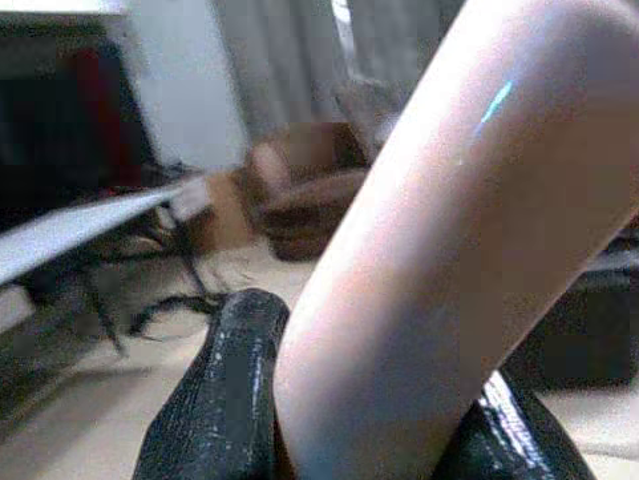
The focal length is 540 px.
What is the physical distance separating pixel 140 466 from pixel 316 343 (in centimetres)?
2.3

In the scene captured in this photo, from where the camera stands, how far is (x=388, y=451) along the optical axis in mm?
60

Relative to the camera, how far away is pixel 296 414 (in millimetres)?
62

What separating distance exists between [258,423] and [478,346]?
0.026m

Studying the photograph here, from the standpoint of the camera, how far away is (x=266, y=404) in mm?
62

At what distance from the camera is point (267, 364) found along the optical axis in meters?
0.068

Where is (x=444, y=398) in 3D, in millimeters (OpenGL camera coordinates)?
(14, -17, -59)

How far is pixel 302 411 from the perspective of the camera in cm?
6.2

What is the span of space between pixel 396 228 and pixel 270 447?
0.028 m

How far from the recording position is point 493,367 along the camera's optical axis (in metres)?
0.059

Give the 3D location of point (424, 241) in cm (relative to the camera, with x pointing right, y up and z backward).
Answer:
(1.1, 0.0, -5.7)

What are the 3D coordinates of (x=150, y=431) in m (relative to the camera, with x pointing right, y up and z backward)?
(-0.019, -0.022, -0.059)

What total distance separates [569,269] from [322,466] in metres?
0.035

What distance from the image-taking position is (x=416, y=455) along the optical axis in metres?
0.061

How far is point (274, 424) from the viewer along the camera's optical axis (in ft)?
0.210

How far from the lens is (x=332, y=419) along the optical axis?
2.37 inches
